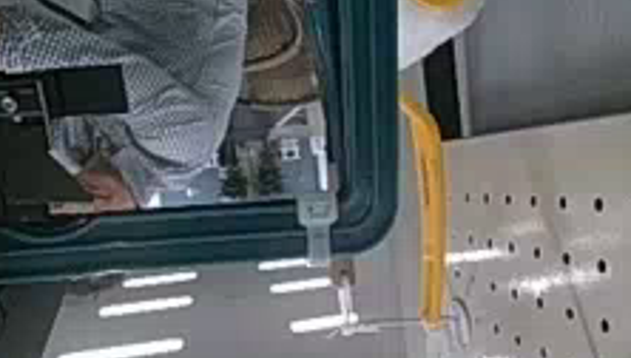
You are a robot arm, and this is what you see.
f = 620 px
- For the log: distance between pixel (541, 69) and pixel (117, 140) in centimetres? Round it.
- 90 cm
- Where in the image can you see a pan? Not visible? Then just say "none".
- none
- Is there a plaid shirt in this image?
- yes
